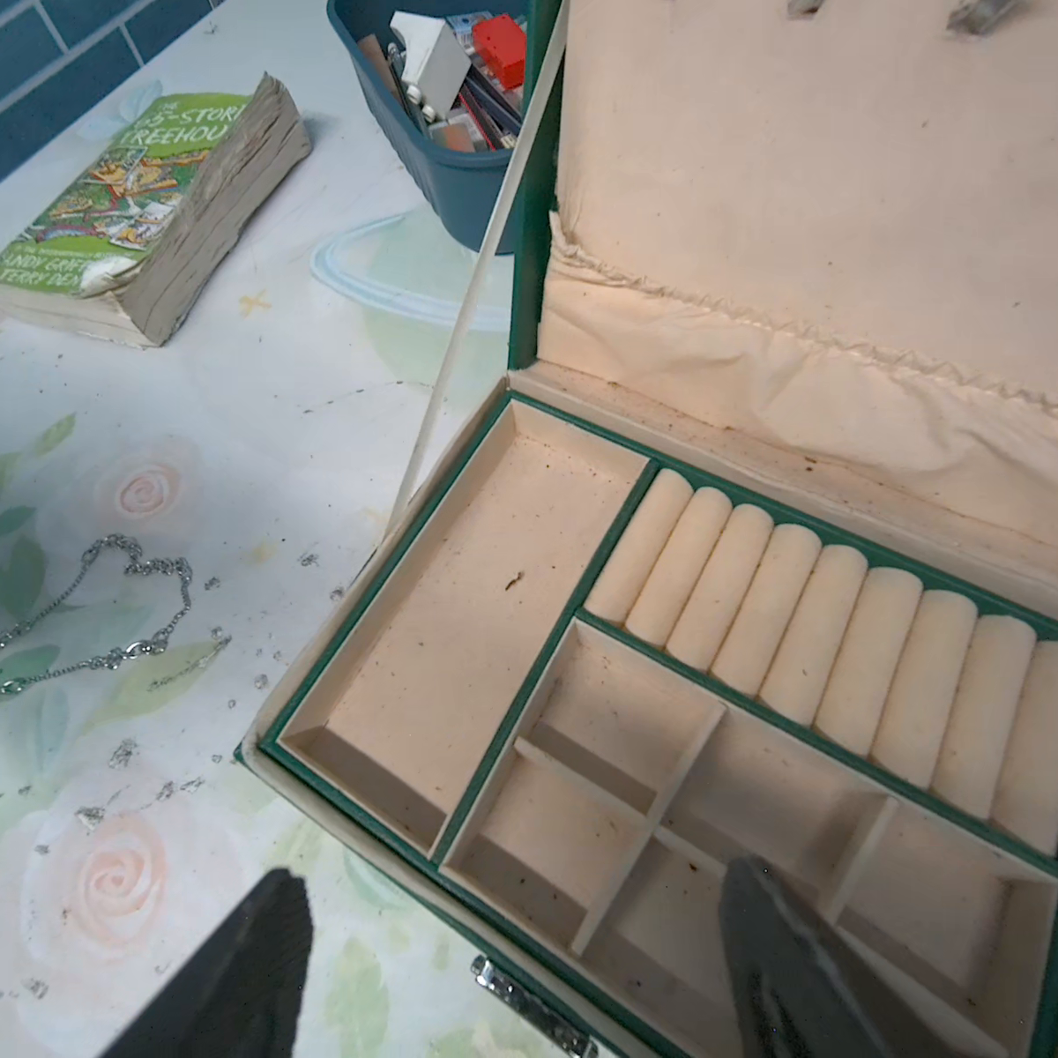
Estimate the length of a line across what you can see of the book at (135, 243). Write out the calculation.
Physical size ≈ 21.4 cm
Edges: (53, 326), (287, 93)
Size in the image = √((287 − 53)² + (326 − 93)²) = 330 px
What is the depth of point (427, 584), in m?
0.228
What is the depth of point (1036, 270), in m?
0.170
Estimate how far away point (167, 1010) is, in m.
0.065
